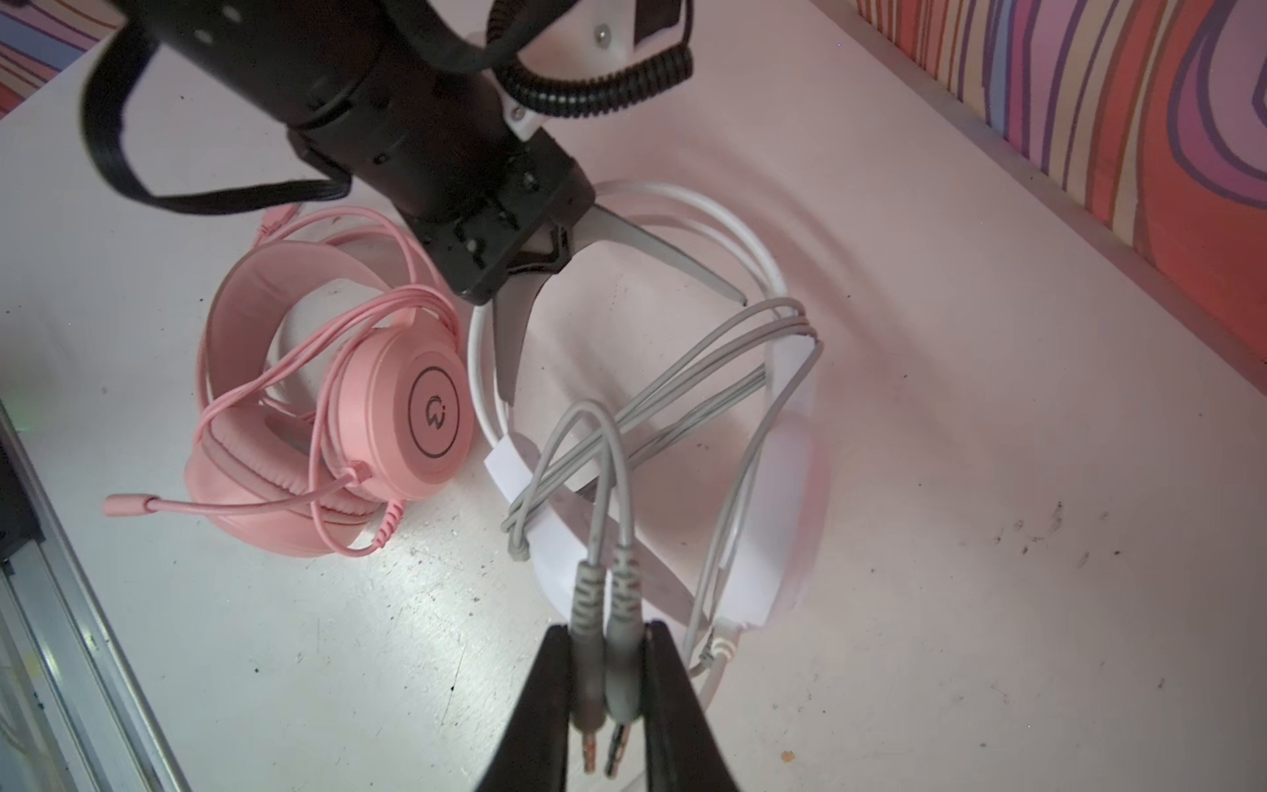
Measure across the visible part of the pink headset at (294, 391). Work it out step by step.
Physical size: about 19.4 cm
Edge pixels: (200, 341), (452, 476)
Apparent size = sqrt((452 - 200)^2 + (476 - 341)^2) = 286 px
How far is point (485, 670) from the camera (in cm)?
29.6
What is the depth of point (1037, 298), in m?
0.31
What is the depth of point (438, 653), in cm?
30.0
